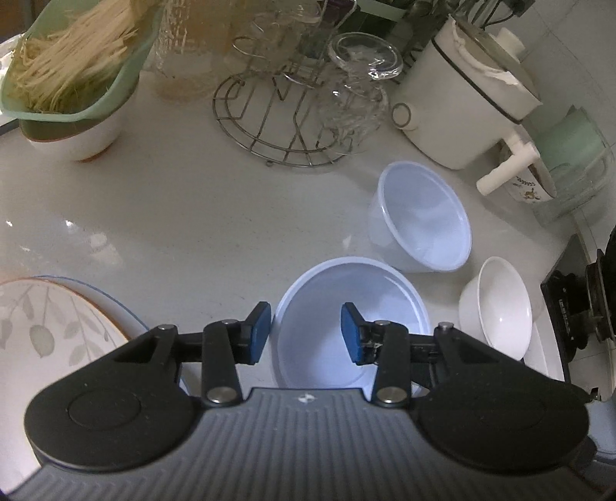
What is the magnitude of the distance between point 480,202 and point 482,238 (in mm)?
67

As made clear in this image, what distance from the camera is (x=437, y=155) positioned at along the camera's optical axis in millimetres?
360

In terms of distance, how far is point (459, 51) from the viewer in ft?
0.81

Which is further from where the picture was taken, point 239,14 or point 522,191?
point 522,191

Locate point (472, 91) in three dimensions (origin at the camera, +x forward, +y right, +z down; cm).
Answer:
(26.1, 18.9, -17.4)

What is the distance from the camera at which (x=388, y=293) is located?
197 mm

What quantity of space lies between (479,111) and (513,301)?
0.23m

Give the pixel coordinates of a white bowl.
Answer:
[501,308]

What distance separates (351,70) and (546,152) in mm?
581

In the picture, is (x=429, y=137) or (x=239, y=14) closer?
(x=239, y=14)

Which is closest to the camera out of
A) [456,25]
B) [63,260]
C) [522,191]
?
[63,260]

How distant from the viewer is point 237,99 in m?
0.29

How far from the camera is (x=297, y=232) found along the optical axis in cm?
24.9

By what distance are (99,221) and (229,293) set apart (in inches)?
4.86

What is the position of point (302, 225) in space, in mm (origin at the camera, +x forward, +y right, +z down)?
(253, -5, -15)

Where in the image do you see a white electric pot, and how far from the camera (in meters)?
[474,96], 0.265 meters

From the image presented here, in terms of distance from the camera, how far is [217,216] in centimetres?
22.8

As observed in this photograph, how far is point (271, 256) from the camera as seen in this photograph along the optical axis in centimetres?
23.1

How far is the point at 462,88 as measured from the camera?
269 millimetres

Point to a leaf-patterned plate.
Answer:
[50, 328]
